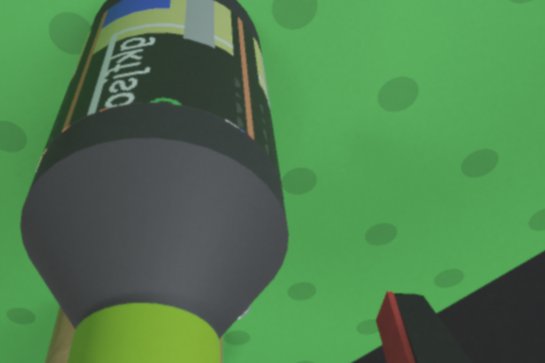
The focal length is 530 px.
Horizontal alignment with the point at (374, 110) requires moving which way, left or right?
right

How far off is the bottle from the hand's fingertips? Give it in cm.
2.9 centimeters

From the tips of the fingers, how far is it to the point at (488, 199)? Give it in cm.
19.0 centimeters

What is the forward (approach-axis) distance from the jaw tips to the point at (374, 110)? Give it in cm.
10.8 centimeters

